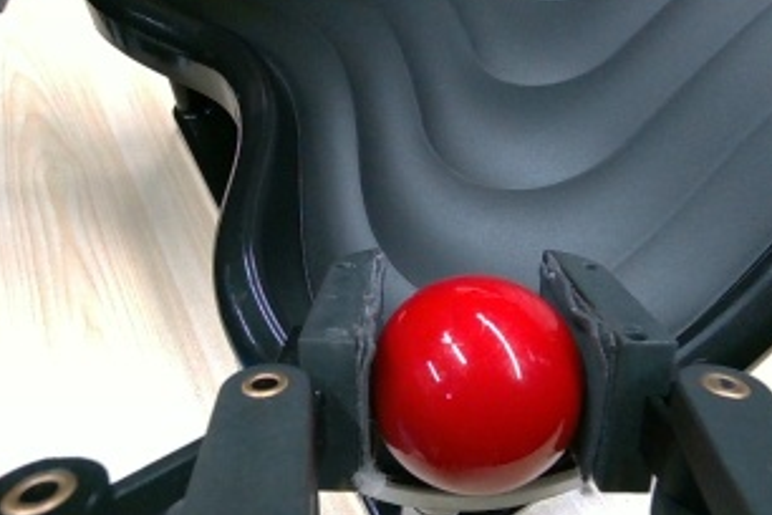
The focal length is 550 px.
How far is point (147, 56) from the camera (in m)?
0.18
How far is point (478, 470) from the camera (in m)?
0.08
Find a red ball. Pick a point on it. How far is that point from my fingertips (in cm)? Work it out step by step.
Where the fingertips would meet: pixel (456, 296), depth ≈ 11.2 cm
Red ball: pixel (478, 374), depth ≈ 7.8 cm
Forward = object depth - fingertip depth = 7.8 - 11.2 = -3.4 cm
Right of the fingertips ≈ 0.0 cm
Down from the fingertips ≈ 0.9 cm
Distance = √(forward² + right² + down²) = √((-3.4)² + 0.0² + 0.9²) = 3.5 cm
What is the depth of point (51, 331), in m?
0.23
